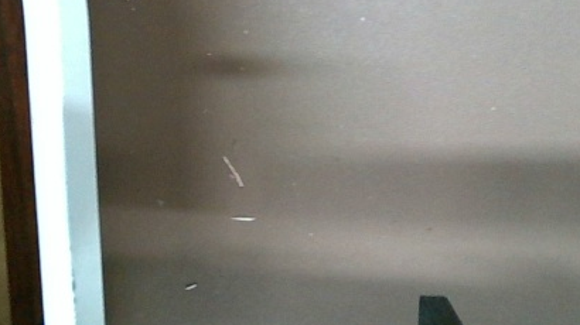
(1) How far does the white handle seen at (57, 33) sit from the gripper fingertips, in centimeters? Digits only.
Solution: 10.0
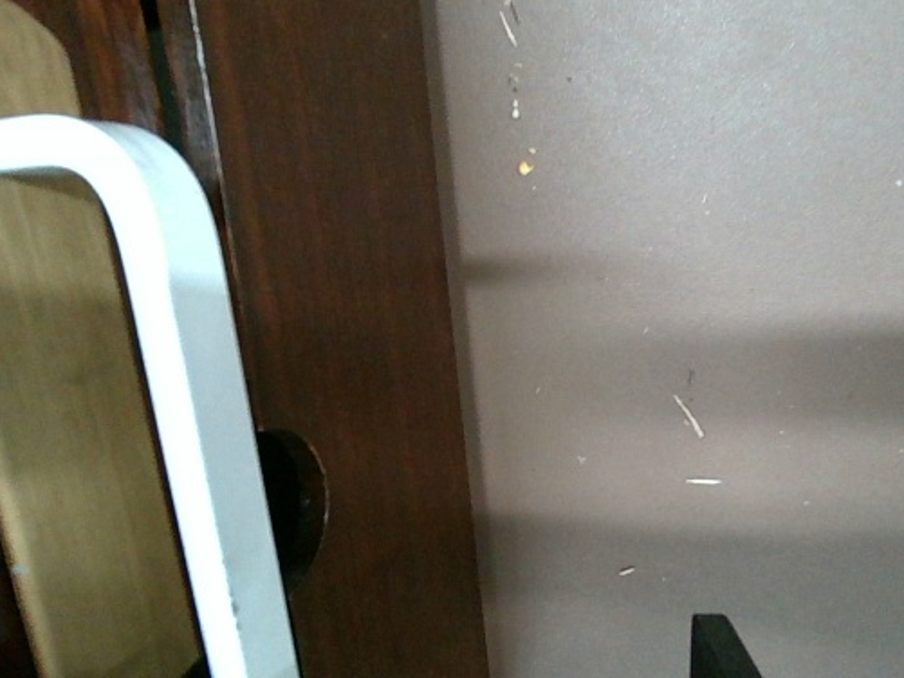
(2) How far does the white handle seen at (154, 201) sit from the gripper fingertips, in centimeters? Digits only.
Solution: 11.6
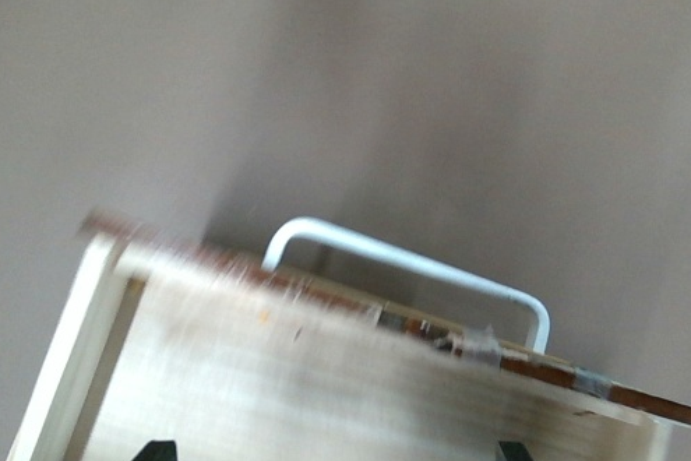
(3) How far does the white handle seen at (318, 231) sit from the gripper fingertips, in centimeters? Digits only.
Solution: 20.7
